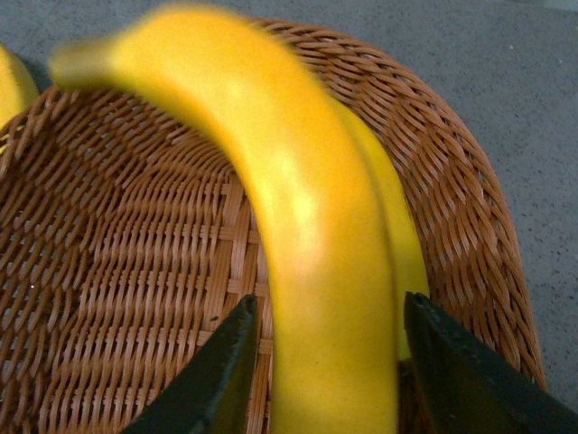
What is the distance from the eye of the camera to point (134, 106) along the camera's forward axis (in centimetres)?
22.2

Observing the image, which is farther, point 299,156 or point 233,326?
point 299,156

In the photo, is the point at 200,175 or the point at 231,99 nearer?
the point at 231,99

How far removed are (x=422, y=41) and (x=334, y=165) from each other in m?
0.292

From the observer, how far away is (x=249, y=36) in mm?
121

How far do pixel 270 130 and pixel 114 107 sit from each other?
150 mm

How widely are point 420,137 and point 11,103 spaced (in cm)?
26.1

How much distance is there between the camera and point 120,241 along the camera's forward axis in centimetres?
21.7

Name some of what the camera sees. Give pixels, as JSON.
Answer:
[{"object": "held banana", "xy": [307, 226]}]

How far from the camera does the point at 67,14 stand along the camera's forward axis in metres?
0.333

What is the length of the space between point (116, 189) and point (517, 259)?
8.85 inches

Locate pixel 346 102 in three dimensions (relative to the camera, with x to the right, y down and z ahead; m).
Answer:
(0.037, -0.077, 0.233)

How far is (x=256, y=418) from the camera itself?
17.7 cm

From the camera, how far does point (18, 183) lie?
0.585 feet

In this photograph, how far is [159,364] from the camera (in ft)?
0.612

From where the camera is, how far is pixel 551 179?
26.4cm

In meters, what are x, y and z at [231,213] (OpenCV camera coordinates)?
(-0.036, -0.005, 0.227)

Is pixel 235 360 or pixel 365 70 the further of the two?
pixel 365 70
